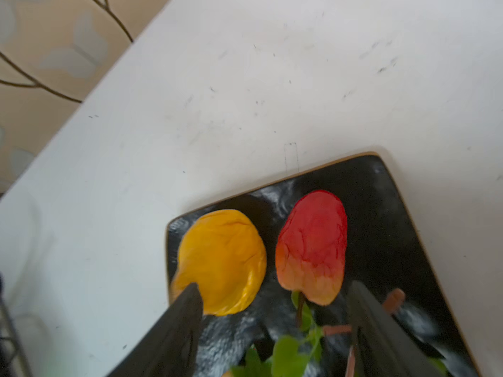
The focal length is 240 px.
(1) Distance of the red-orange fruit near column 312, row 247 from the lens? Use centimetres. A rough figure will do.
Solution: Its depth is about 15 centimetres.
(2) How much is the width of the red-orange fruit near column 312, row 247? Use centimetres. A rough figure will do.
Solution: Approximately 4 centimetres.
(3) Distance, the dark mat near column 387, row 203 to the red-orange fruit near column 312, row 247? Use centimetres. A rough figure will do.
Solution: That's roughly 7 centimetres.
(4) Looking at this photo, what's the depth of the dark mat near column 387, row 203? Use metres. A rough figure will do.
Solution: 0.18 metres.
